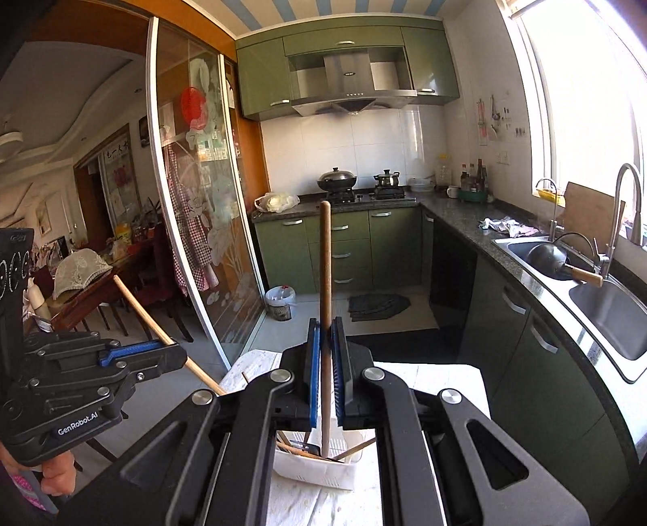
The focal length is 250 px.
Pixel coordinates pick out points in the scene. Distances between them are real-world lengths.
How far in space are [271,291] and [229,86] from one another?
170.4cm

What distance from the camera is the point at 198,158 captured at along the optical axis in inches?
46.55

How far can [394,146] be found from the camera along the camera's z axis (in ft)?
6.62

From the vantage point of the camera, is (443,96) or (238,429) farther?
(443,96)

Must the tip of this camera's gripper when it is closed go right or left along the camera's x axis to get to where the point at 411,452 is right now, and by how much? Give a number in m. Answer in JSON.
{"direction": "right", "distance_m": 0.022}

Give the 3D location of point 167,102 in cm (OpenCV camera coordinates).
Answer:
(-76.0, -81.4, 84.8)

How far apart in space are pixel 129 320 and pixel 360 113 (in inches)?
127.10

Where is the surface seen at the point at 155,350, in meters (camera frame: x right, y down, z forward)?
(-0.108, 0.054, 0.130)

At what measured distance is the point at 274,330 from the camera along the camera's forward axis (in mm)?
1840

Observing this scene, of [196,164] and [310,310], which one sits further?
[310,310]

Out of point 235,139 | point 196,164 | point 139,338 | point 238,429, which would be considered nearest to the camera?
point 238,429

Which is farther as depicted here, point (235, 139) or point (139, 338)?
point (139, 338)

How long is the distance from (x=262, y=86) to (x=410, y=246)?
1.73 m

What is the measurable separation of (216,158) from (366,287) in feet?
4.93

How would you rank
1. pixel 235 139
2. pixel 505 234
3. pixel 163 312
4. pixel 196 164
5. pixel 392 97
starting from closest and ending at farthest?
pixel 505 234 → pixel 196 164 → pixel 392 97 → pixel 235 139 → pixel 163 312

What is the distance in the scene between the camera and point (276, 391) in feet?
0.24

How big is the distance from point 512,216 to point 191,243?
1787mm

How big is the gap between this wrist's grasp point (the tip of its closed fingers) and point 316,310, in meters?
1.92

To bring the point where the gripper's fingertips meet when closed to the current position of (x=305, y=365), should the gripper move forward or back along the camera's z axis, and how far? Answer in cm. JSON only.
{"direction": "back", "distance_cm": 4.0}

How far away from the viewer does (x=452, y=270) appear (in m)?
1.21

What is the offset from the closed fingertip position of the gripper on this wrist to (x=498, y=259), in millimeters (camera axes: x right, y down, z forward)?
(626, -65, 593)

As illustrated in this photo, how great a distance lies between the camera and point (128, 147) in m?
2.19

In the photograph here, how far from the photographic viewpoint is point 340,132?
201.1 centimetres

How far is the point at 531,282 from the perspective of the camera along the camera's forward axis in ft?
1.82

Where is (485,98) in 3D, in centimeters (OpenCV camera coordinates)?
(115.5, -119.0, 116.6)

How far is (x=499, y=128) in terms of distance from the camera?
1142 mm

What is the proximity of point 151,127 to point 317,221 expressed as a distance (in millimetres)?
1297
